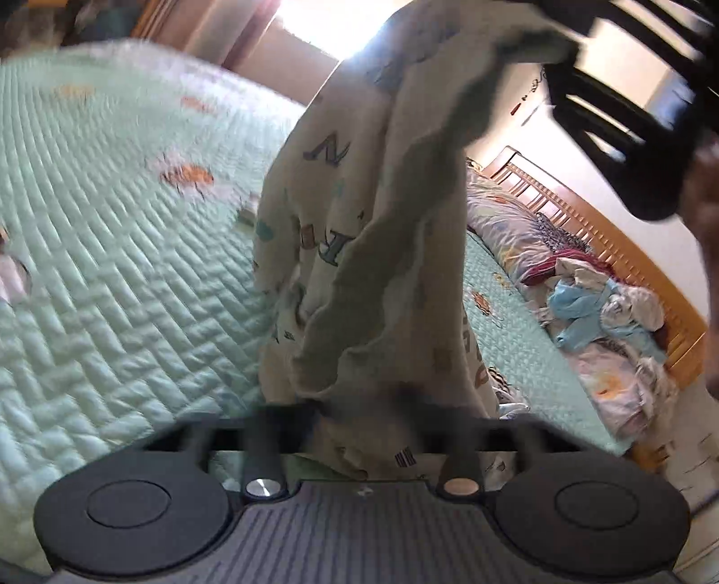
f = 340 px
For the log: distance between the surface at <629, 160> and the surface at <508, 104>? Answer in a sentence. The surface at <508, 104> lies at a distance from the surface at <629, 160> of about 250 centimeters.
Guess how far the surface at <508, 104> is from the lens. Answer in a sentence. The range from the camera to the surface at <508, 104> is 196 centimeters.
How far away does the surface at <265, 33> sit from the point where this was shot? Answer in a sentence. Relative to the camera, the surface at <265, 33> sits at a depth of 162 centimeters.
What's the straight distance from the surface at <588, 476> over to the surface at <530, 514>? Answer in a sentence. The surface at <588, 476> and the surface at <530, 514> are 2 centimeters apart.
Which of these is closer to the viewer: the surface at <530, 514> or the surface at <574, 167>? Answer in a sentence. Comparing the surface at <530, 514> and the surface at <574, 167>, the smaller distance from the camera belongs to the surface at <530, 514>.
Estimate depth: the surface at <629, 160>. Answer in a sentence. The surface at <629, 160> sits 11 centimeters from the camera.
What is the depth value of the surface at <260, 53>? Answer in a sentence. As far as I can tell, the surface at <260, 53> is 172 centimeters from the camera.
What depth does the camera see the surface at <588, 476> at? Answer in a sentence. In this image, the depth of the surface at <588, 476> is roughly 5 centimeters.
